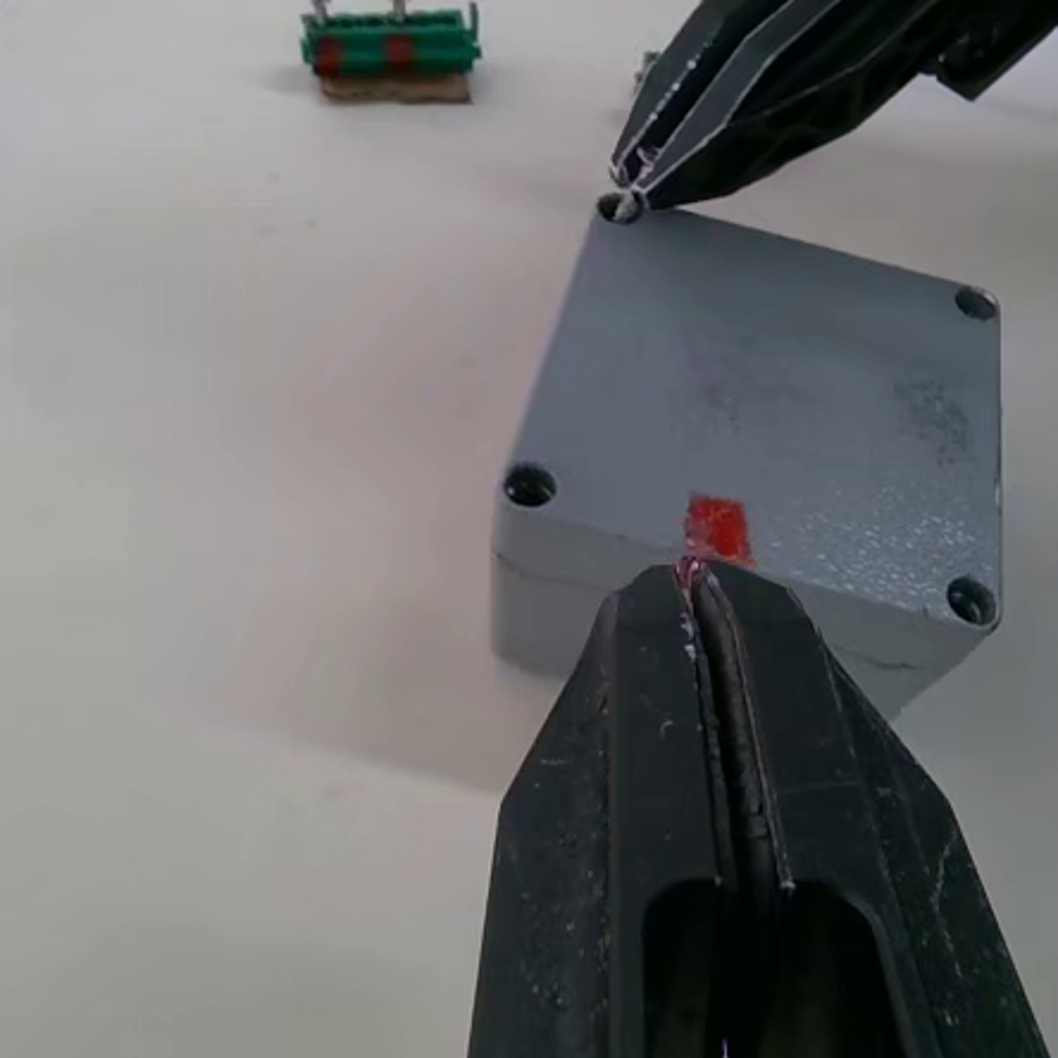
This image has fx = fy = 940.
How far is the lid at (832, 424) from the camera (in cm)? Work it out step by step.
Actual span ≈ 7.6 cm
Opposite edges: (537, 386), (998, 446)
Span in pixels = √((998 − 537)² + (446 − 386)²) = 465 px
Distance from the camera = focal length × actual span ÷ span in pixels = 940 × 7.6 ÷ 465 = 15.4 cm
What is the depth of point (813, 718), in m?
0.066
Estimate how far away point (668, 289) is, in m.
0.158
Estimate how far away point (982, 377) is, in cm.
15.9
